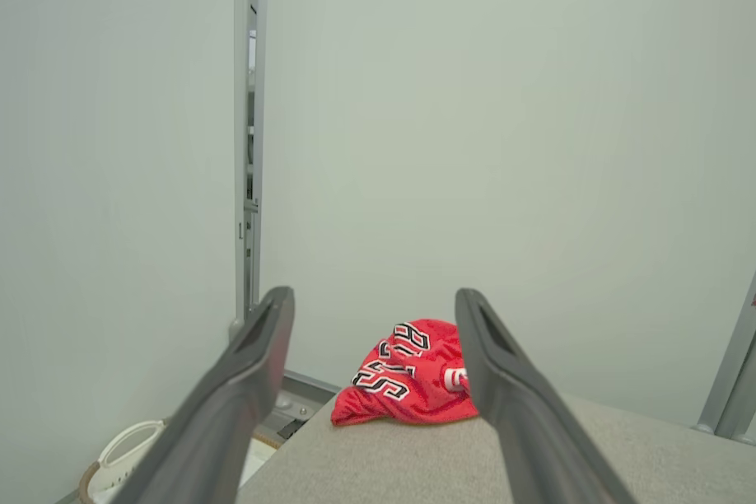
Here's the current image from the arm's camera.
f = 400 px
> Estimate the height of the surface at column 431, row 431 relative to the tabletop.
Its height is 0.000 meters.
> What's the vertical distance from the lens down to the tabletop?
The camera is at 0.273 meters.
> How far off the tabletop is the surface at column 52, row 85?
It's 0.347 meters up.
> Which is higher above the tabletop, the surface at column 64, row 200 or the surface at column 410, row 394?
The surface at column 64, row 200 is higher.
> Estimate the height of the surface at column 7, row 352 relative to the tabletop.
It's 0.018 meters up.
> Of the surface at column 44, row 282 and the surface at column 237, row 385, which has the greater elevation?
It's the surface at column 237, row 385.
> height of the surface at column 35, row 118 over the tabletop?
It's 0.305 meters up.
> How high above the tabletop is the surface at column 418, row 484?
It's 0.000 meters up.
